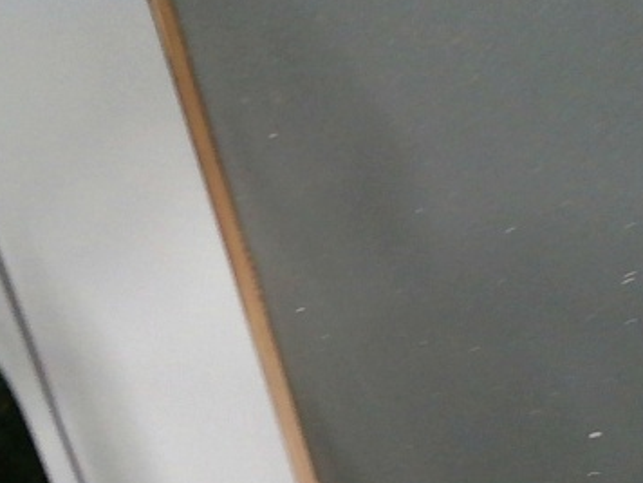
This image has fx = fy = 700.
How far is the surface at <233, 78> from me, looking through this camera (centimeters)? 26.0
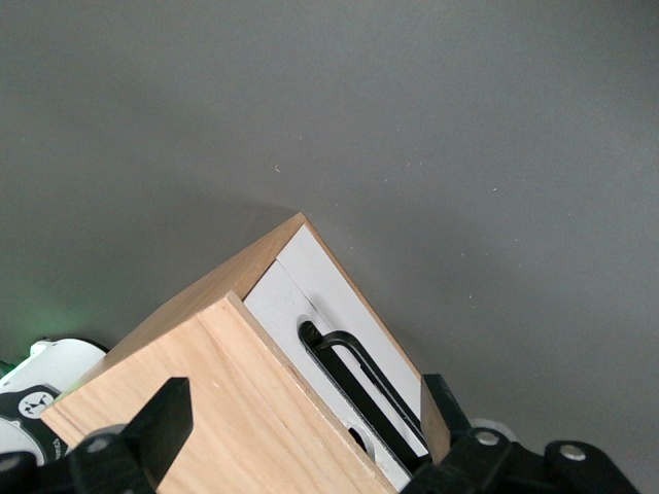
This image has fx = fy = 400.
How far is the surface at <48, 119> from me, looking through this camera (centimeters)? 48.7
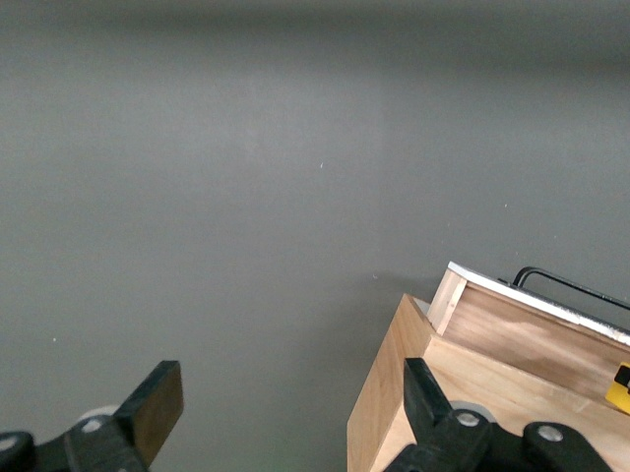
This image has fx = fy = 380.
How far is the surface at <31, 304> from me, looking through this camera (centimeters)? 68.9
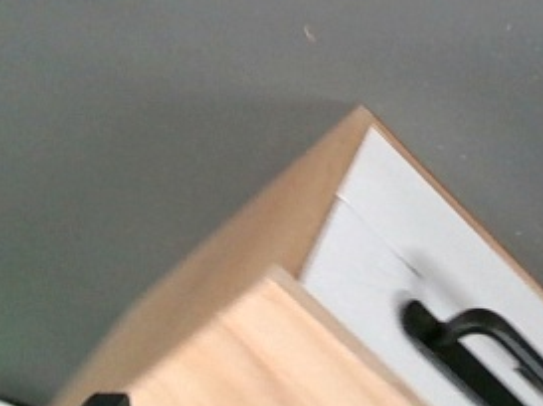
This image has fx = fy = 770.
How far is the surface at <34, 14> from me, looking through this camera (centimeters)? 53.2
